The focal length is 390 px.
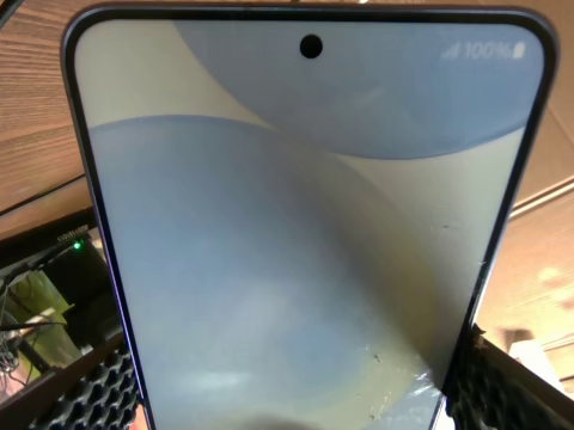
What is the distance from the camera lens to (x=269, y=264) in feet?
0.254

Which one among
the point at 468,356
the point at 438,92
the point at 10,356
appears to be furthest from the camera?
the point at 10,356

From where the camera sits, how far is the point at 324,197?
7.1 cm

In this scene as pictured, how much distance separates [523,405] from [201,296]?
0.206ft

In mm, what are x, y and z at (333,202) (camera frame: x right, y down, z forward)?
(8, -2, 71)

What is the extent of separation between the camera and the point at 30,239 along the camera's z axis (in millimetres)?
411

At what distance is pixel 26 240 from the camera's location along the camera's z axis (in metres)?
0.408

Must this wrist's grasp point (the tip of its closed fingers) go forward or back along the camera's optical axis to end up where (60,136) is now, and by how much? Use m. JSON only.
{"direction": "forward", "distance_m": 0.185}

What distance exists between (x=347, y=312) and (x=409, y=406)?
35 mm

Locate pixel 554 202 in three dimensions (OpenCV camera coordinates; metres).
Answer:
(0.522, -0.025, 0.764)

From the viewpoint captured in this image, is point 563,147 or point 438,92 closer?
point 438,92

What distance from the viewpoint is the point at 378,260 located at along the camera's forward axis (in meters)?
0.077

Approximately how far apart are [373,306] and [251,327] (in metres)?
0.027

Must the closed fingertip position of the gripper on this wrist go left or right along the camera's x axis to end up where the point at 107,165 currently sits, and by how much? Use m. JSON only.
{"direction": "left", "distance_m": 0.028}

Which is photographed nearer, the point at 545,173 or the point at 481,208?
the point at 481,208

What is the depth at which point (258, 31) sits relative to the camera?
5.8cm

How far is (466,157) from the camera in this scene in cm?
6.7

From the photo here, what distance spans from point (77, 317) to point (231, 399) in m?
0.398

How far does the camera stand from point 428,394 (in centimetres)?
9.5

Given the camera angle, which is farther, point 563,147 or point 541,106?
point 563,147

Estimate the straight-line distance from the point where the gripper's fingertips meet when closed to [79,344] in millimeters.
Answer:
404

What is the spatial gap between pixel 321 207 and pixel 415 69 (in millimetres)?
28

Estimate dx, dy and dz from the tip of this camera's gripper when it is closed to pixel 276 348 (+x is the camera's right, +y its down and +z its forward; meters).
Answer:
(0.001, -0.004, -0.007)

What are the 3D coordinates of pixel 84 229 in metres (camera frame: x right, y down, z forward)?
(-0.243, 0.018, 0.459)

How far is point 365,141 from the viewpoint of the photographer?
0.216ft

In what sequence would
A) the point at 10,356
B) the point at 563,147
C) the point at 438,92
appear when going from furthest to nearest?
the point at 10,356, the point at 563,147, the point at 438,92
